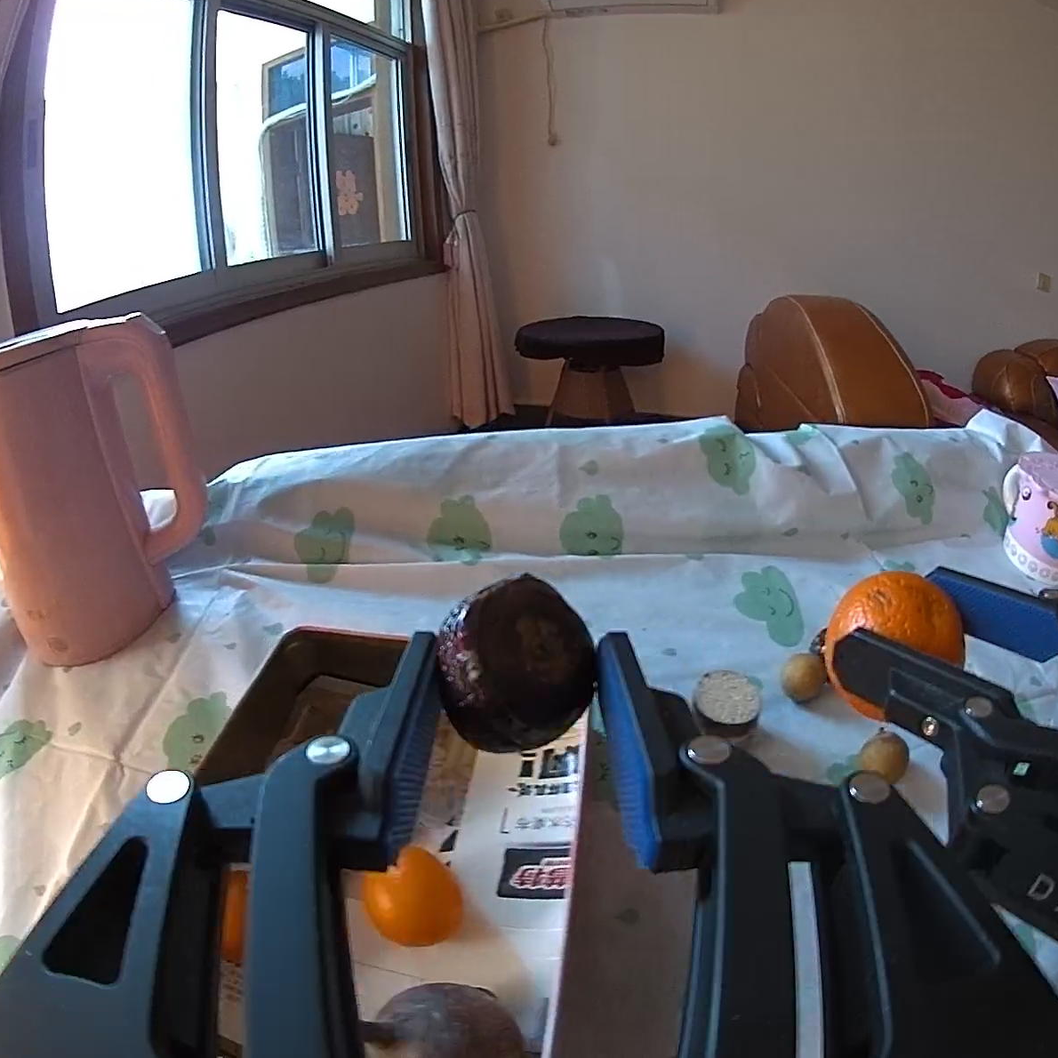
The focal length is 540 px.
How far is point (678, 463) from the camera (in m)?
0.39
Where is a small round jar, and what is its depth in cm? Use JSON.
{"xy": [727, 703], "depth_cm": 21.9}
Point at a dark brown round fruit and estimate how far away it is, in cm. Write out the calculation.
Position in the image: (518, 672)
Opposite edges: (486, 586), (543, 746)
Apparent size = sqrt((543 - 486)^2 + (746 - 586)^2) = 170 px
Real size ≈ 3.6 cm
Distance from the camera = focal length * real size / apparent size = 540 * 3.6 / 170 = 11.4 cm
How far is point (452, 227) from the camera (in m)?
2.08
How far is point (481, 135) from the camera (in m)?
2.10
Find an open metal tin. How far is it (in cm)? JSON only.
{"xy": [305, 659], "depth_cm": 25.5}
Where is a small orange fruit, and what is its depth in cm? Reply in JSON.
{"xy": [413, 894], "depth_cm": 14.6}
